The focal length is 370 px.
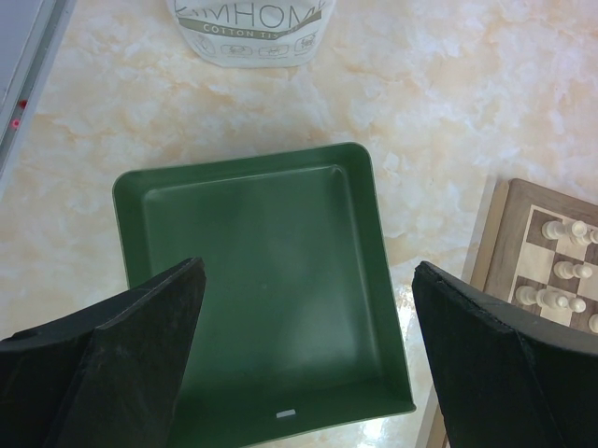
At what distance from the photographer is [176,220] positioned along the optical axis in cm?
30.1

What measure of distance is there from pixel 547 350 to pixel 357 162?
0.234 meters

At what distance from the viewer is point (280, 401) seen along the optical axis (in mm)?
296

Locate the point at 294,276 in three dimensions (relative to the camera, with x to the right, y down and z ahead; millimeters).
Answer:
(-8, 44, 311)

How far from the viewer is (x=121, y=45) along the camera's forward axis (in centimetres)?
30.6

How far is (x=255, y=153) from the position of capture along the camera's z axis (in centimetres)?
31.6

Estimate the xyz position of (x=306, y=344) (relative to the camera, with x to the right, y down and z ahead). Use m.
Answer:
(0.002, 0.102, 0.308)

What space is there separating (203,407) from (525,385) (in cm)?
27.8

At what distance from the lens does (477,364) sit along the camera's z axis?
92mm

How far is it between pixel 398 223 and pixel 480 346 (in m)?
0.244

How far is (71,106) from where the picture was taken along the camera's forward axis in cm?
29.7

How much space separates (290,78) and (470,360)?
28.8cm

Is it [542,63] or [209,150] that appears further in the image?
[542,63]

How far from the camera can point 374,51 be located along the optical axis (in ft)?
1.105

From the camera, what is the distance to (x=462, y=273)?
33.4 cm

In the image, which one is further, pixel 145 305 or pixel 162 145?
pixel 162 145

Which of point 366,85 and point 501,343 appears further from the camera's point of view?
point 366,85

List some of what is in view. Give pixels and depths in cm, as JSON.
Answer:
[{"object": "white pack", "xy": [250, 34], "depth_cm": 26.3}]
